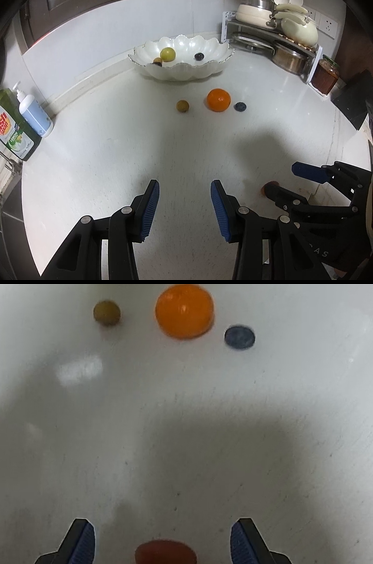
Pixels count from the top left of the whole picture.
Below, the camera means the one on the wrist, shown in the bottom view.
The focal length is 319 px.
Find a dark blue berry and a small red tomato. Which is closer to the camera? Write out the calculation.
Dark blue berry: pixel (239, 337), depth ≈ 22.0 cm
Small red tomato: pixel (166, 556), depth ≈ 14.6 cm
Depths: 14.6 < 22.0
Closer: small red tomato
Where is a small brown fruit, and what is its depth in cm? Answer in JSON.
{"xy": [106, 312], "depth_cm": 24.8}
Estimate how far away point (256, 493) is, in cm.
16.9
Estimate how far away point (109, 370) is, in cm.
23.2
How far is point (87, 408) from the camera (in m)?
0.215
